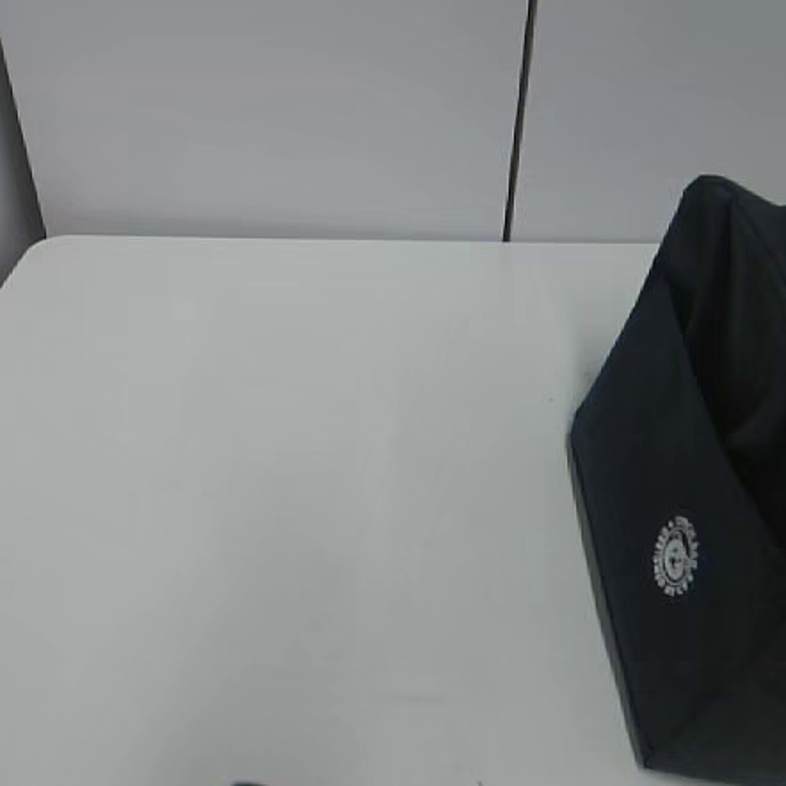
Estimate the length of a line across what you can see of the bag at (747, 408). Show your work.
True size ≈ 26.6 cm
Endpoints: (747, 192), (747, 785)
Apparent size = 785 - 192 = 593 px
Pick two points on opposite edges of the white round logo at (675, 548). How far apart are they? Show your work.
True size ≈ 3.6 cm
Endpoints: (671, 596), (678, 516)
Apparent size = √((678 - 671)² + (596 - 516)²) = 80 px
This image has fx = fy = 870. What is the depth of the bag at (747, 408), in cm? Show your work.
Depth = focal length × true size / apparent size = 870 × 26.6 / 593 = 39.0 cm
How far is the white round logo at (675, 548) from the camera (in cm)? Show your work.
Depth = focal length × true size / apparent size = 870 × 3.6 / 80 = 39.1 cm
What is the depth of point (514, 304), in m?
0.65
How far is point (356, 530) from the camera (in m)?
0.49
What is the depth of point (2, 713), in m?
0.41
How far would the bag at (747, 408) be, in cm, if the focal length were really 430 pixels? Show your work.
Depth = focal length × true size / apparent size = 430 × 26.6 / 593 = 19.3 cm
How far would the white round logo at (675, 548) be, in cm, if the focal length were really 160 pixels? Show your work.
Depth = focal length × true size / apparent size = 160 × 3.6 / 80 = 7.2 cm
